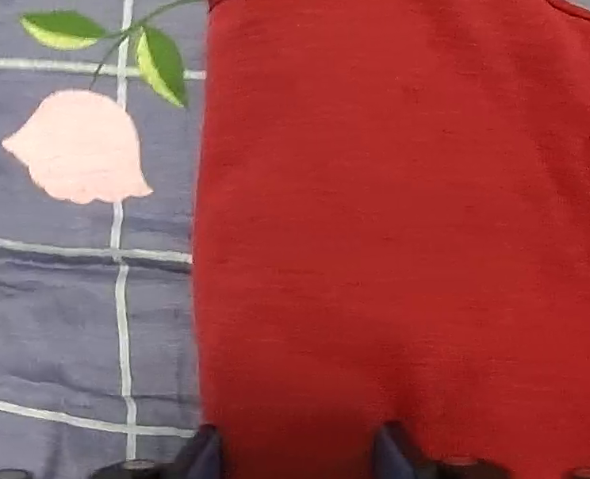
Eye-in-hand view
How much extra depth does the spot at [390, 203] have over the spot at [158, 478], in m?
0.069 meters.
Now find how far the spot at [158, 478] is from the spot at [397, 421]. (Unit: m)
0.074 meters.
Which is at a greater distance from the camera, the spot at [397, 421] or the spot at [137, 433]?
The spot at [137, 433].
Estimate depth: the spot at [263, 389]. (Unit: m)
0.150 meters.
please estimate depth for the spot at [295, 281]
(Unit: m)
0.161 meters.
